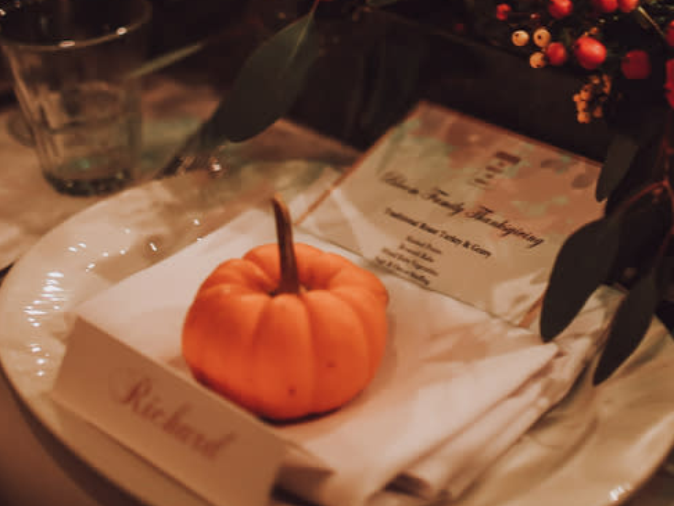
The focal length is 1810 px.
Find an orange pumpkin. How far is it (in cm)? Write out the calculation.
Position in the image: (286, 329)
Opposite edges: (180, 340), (386, 318)
Apparent span = sqrt((386 - 180)^2 + (340 - 318)^2) = 207 px
Actual span ≈ 8.2 cm
Distance from the camera = focal length * actual span / apparent span = 1810 * 8.2 / 207 = 71.7 cm
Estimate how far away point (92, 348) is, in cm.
73.7
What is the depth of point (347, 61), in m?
0.95
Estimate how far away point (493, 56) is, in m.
0.87
